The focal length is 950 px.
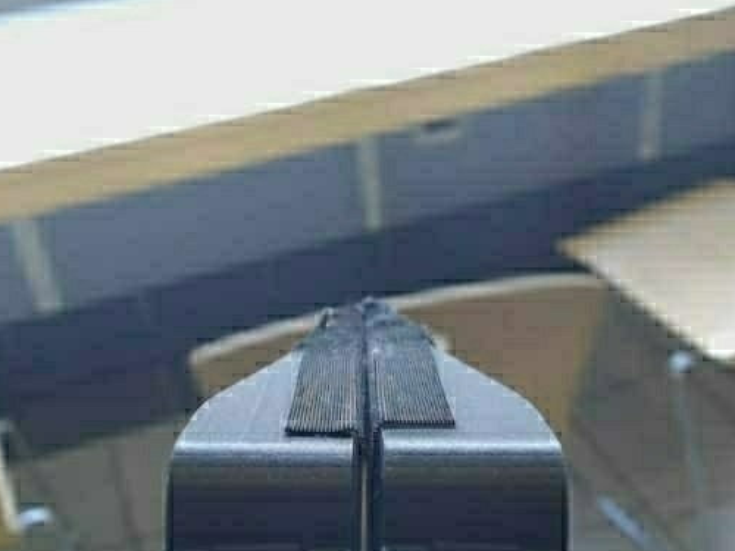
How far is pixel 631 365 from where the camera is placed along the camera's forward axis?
5.999ft

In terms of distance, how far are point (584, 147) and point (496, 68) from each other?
614 mm

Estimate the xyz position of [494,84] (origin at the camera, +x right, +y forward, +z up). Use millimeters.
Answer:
(195, 1446, 294)

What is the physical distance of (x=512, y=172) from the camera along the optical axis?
1.971 metres

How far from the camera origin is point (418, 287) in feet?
6.736

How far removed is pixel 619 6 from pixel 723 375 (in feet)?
2.400

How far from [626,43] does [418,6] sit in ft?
1.187

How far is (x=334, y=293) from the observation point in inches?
79.15

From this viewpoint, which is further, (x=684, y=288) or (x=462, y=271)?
(x=462, y=271)

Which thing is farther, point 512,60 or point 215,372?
point 512,60

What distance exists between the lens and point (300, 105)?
135.3cm

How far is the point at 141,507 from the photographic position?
1.654m

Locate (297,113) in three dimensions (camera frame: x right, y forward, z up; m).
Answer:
(-0.100, 1.366, 0.233)

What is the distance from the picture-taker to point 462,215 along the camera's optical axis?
6.545 ft

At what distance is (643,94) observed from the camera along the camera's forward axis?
194.7 centimetres

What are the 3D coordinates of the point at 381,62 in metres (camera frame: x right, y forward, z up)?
(0.021, 1.428, 0.322)

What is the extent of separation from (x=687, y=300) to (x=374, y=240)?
2.556 ft

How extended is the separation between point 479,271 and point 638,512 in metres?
0.701

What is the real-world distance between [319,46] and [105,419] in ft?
2.758

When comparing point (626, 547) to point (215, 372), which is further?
point (626, 547)

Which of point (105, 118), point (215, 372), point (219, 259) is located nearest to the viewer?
point (215, 372)

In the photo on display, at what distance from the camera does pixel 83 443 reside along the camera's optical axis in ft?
5.870

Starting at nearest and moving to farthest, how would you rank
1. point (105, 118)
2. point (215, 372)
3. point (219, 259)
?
point (215, 372), point (105, 118), point (219, 259)
